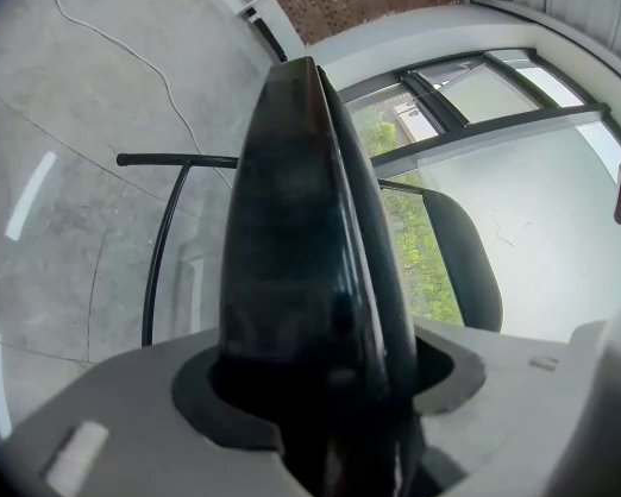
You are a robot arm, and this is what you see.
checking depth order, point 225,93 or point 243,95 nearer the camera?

point 225,93

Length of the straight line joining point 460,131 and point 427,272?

717mm

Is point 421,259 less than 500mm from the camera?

no

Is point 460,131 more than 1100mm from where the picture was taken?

no

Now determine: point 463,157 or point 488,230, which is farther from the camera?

point 463,157

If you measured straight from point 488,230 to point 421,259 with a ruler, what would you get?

328mm

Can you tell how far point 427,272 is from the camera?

696mm

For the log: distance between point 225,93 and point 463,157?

1236mm

